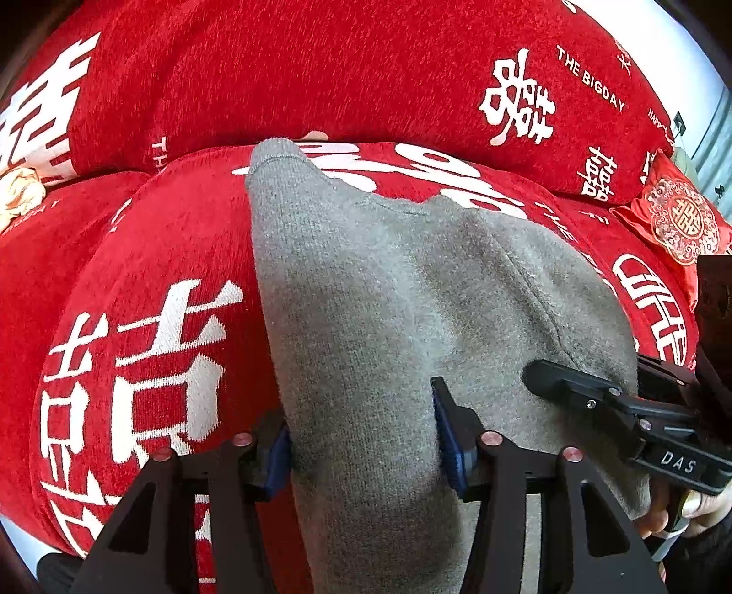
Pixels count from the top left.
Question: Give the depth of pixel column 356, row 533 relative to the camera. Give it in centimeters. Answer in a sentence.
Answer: It's about 6.4 centimeters away.

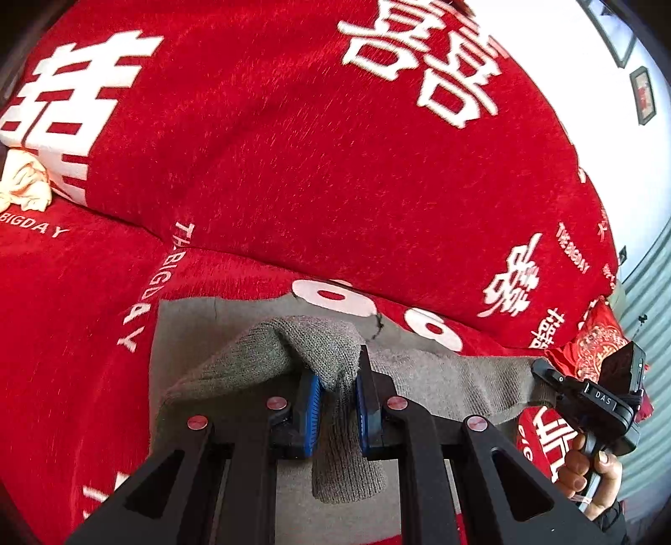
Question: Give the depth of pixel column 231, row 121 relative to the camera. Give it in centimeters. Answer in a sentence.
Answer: It's about 23.5 centimeters away.

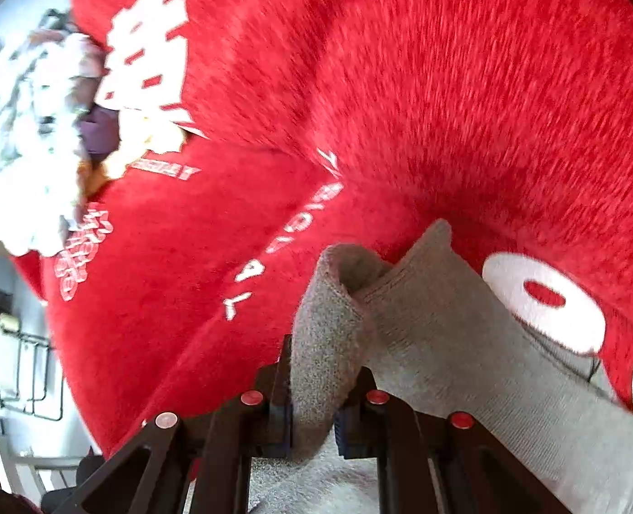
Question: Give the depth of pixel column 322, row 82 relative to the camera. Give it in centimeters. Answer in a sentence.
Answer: It's about 19.7 centimeters away.

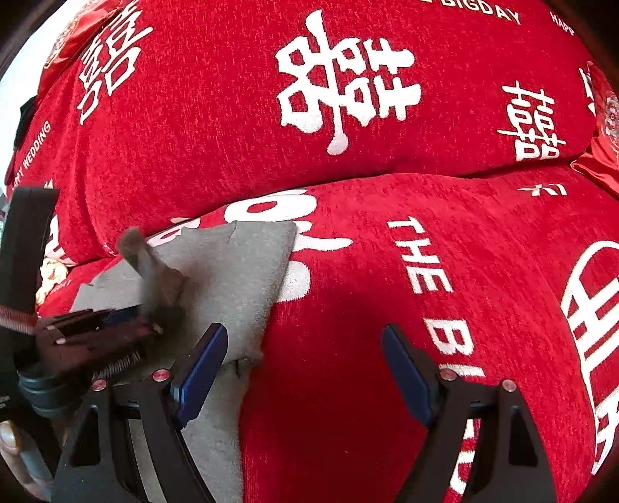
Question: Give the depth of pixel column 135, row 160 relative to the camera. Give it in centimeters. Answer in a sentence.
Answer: It's about 28.9 centimeters away.

